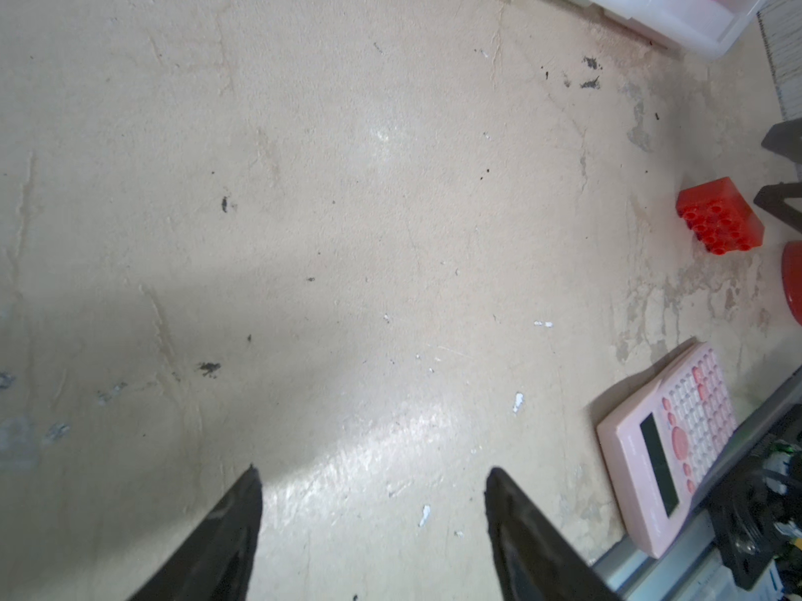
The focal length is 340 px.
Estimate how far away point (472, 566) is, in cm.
17.7
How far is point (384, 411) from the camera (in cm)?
16.6
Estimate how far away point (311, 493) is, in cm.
14.9
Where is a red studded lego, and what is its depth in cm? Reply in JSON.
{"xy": [714, 209], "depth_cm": 27.1}
